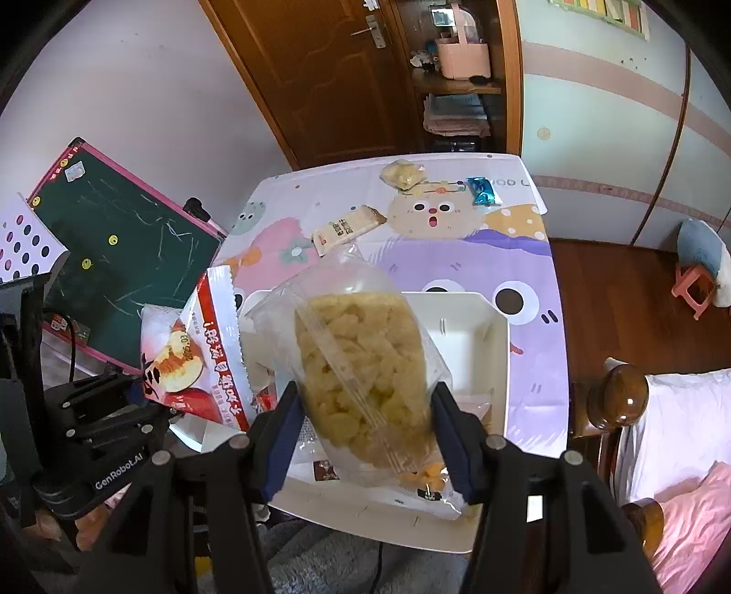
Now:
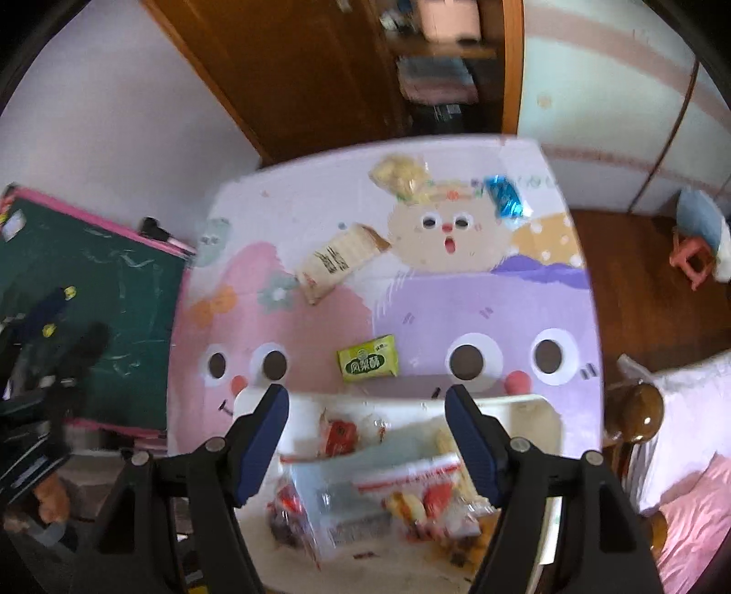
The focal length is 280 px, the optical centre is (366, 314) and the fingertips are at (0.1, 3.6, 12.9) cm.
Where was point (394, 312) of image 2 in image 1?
[382, 263]
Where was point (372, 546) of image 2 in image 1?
[331, 456]
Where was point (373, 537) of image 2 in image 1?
[331, 446]
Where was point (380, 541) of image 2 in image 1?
[338, 452]
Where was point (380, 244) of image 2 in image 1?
[379, 219]
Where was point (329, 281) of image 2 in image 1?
[336, 241]
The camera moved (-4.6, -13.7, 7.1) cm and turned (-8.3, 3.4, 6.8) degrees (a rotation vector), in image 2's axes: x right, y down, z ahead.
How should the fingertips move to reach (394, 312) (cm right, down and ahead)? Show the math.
Match in image 1: (382, 263)
Lens distortion: small
Corrected for the turn = (382, 263) rotated by (8.3, -3.4, -6.8) degrees = (357, 219)
Disparity in y = 219 - 312 = -93 px
Pixels from centre = 219 - 314 = -95 px
Depth = (focal length · move down - pixels from centre · move ahead) / disparity = (280 · (-13.7) - (-95) · 7.1) / (-93) = (-3836 - (-674.5)) / (-93) = -3161.5 / (-93) = 34.0 cm
Right of the camera = (x - centre x) · depth / focal length = (394 - 366) · 34.0 / 280 = 3.4 cm
Down from the camera = (y - centre y) · depth / focal length = (312 - 314) · 34.0 / 280 = -0.2 cm
From the fingertips = (right, down, depth) - fingertips = (3.4, -0.2, 34.0) - (0.1, 3.6, 12.9) = (3.3, -3.8, 21.1) cm
Is that point where the fingertips would close? no
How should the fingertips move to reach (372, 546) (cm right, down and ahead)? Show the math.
Match in image 1: (331, 456)
Lens distortion: too large to triangulate
Depth by eye ≈ 21.7 cm
Right of the camera ≈ 0.7 cm
Down from the camera ≈ 24.2 cm
From the fingertips = (right, down, depth) - fingertips = (0.7, 24.2, 21.7) - (0.1, 3.6, 12.9) = (0.6, 20.6, 8.8) cm
Is that point where the fingertips would close? no
